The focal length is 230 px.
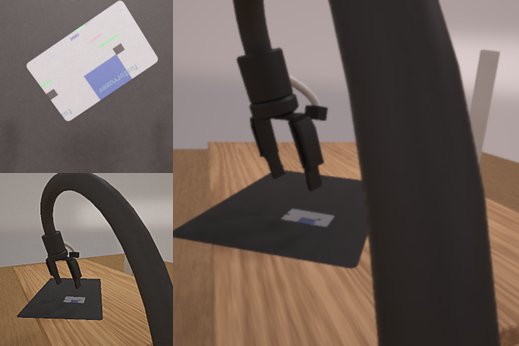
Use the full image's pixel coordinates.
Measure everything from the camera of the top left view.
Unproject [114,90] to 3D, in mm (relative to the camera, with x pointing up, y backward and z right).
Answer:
(-3, -178, 21)

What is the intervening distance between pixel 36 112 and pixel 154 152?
3.94 inches

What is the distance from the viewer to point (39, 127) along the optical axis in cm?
18.3

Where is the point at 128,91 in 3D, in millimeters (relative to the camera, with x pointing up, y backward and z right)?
(-4, -179, 33)

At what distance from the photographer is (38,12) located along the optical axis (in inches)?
6.70

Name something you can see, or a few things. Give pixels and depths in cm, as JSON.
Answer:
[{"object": "card", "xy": [93, 61], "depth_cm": 17.4}]

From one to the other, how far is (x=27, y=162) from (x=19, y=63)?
78 millimetres

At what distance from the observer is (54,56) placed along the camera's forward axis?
0.174 metres

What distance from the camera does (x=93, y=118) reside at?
18.2cm

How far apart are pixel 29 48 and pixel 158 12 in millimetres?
100

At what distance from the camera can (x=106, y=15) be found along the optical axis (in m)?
0.169

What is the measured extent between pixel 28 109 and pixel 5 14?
0.072m

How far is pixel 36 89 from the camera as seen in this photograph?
7.02 inches

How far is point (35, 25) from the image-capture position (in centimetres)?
17.1

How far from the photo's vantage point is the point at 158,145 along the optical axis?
0.185m
